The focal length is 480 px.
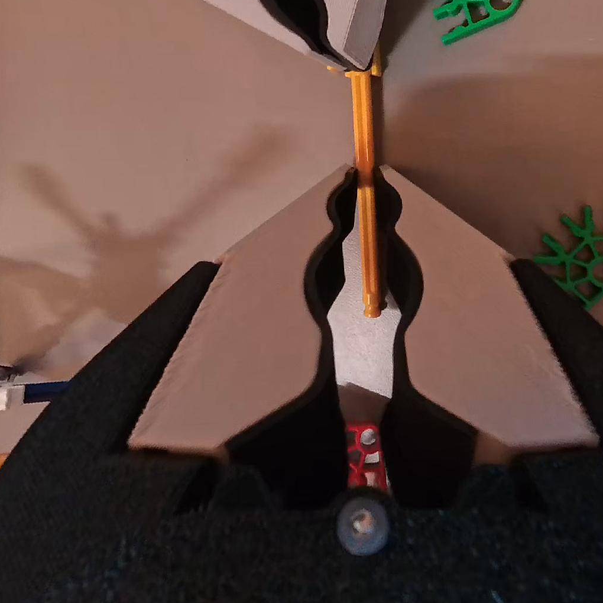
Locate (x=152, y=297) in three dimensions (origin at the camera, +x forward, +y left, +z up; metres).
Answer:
(0.204, 0.057, 0.004)

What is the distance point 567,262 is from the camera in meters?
0.13

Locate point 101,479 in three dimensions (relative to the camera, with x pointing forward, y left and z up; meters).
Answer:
(0.069, 0.024, -0.021)

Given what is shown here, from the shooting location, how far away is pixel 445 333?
7.8 centimetres

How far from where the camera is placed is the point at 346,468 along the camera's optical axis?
17.5 cm

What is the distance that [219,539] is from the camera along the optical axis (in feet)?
0.19

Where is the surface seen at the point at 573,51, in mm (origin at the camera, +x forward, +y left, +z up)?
(112, -75, 69)

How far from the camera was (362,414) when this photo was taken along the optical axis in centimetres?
17.9

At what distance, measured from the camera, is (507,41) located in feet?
0.39

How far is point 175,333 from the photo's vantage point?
0.281 feet

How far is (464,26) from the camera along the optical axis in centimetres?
11.7

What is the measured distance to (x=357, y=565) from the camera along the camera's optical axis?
0.174ft
